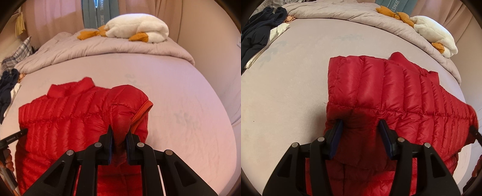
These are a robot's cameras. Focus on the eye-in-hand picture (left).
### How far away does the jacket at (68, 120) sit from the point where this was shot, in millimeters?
187 millimeters

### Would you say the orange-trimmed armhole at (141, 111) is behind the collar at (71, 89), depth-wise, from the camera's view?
no

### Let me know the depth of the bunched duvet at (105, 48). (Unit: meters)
0.480 meters

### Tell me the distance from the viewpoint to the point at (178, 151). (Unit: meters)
0.178 meters

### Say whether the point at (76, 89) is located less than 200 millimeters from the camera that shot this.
no

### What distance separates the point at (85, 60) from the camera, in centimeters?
46.6 centimeters

